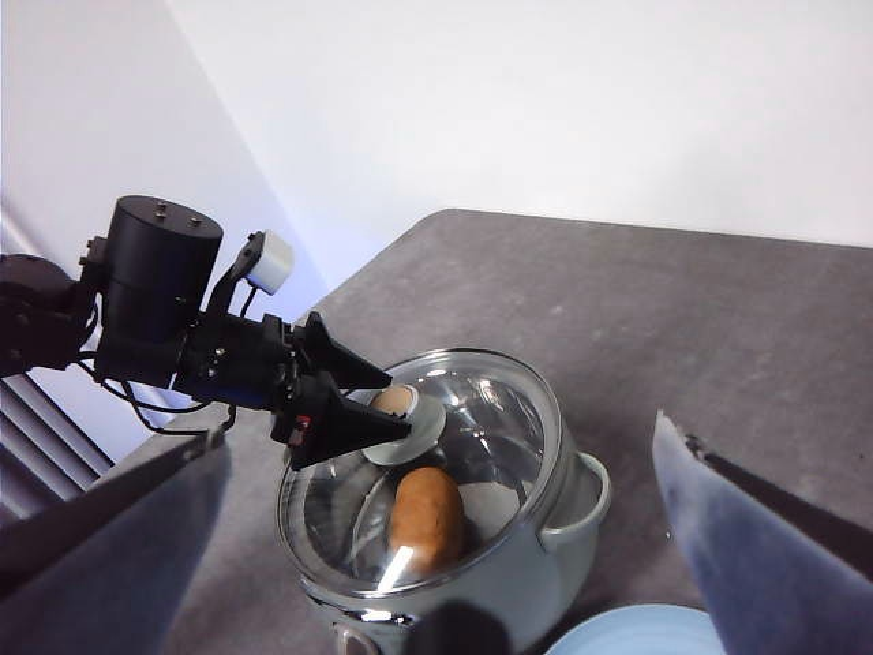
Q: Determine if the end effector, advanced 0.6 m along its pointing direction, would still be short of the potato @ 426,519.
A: no
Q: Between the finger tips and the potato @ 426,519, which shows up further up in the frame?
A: The finger tips are further up in the frame.
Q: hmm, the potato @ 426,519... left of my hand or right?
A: Easy: left.
